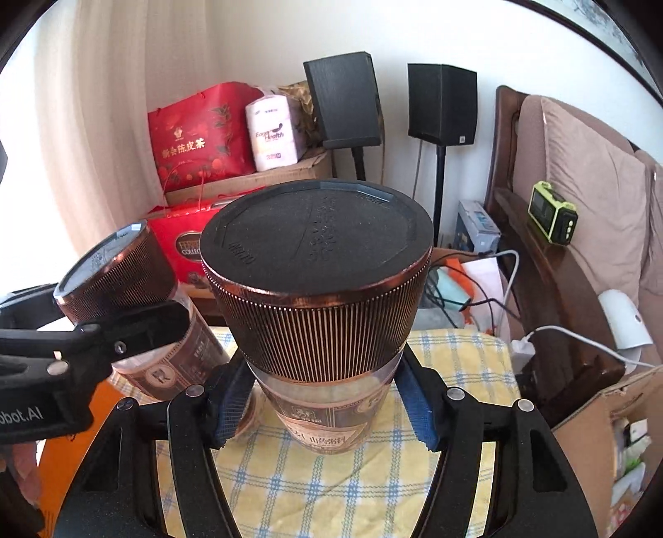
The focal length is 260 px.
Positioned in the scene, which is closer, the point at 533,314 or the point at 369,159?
the point at 533,314

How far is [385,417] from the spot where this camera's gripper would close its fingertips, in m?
0.106

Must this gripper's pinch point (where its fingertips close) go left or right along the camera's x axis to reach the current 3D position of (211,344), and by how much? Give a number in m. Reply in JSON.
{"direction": "left", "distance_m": 0.065}

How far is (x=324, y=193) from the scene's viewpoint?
0.269 feet

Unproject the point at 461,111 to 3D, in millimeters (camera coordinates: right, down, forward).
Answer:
(347, -413, 480)

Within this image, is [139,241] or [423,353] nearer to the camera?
[139,241]

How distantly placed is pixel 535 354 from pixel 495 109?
74.1 cm

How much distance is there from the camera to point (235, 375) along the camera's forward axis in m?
0.084

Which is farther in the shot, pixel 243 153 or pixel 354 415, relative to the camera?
pixel 243 153

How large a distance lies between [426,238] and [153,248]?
106 millimetres

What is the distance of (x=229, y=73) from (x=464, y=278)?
906 mm

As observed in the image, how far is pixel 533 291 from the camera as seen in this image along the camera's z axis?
0.375m

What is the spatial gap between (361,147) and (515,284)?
1.616 feet

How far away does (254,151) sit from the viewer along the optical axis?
497 millimetres

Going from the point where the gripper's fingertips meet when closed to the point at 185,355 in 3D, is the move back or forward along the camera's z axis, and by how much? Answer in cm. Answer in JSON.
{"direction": "back", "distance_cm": 2.2}

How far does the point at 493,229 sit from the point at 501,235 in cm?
3.1

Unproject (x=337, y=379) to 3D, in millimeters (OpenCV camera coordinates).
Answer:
(3, 28, 65)

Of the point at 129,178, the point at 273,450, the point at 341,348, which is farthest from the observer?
the point at 129,178

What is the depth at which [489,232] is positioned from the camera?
580 mm

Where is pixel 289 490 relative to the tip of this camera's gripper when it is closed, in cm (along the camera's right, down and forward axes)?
(-2.7, 12.3, 0.8)

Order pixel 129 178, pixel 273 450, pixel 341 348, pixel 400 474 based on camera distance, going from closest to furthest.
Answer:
pixel 341 348, pixel 400 474, pixel 273 450, pixel 129 178

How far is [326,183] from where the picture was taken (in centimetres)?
8.5

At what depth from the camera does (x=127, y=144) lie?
1.303ft

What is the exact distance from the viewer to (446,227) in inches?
33.84

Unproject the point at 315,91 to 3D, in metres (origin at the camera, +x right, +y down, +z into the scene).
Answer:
(-0.021, -0.395, 0.445)

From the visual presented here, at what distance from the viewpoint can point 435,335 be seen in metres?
0.235

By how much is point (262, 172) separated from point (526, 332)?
0.628m
